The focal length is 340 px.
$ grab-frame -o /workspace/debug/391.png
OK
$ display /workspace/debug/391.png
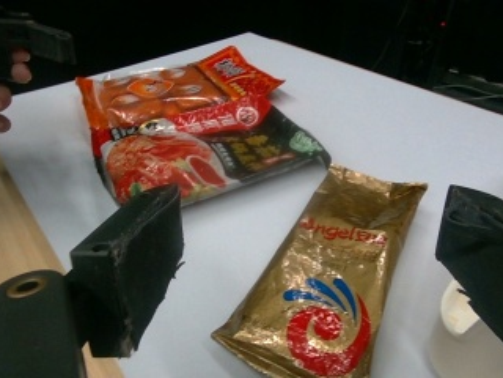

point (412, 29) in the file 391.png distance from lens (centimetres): 152.6
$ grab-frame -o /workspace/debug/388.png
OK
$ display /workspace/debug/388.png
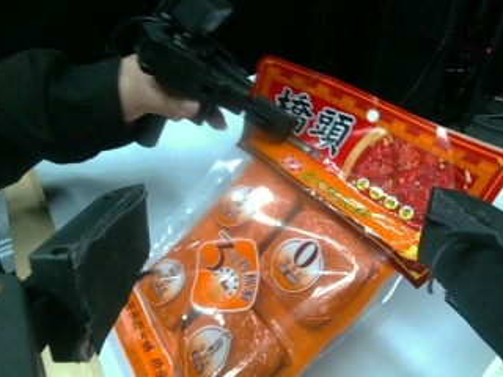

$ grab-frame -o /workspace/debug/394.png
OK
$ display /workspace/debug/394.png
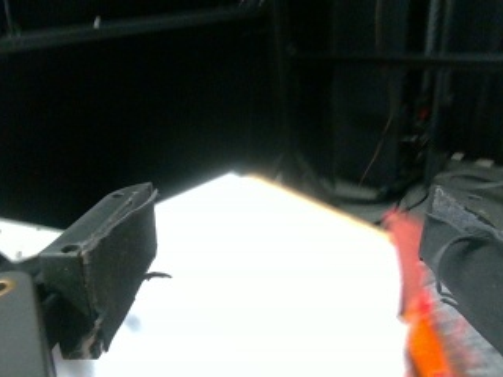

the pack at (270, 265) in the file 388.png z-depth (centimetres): 24.1
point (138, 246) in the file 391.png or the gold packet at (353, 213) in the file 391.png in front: point (138, 246) in the file 391.png
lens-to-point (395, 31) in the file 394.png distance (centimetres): 142.2
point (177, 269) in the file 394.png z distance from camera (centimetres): 54.1
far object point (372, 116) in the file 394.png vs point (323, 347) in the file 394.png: point (372, 116) in the file 394.png
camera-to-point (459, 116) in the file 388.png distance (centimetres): 165.6
